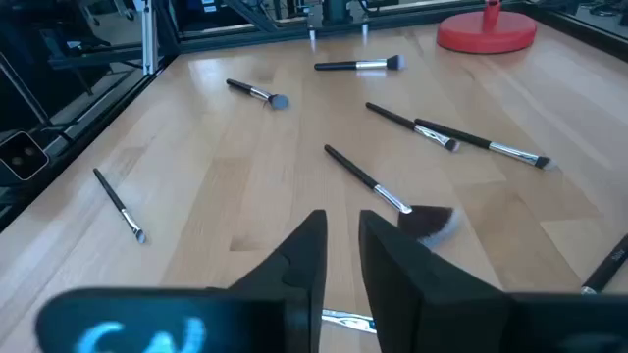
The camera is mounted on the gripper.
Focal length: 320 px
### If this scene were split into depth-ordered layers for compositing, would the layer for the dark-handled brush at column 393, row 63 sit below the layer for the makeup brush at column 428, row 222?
Yes.

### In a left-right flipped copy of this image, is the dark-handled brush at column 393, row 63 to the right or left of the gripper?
Left.

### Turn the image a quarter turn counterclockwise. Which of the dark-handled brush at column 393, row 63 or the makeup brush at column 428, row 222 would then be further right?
The makeup brush.

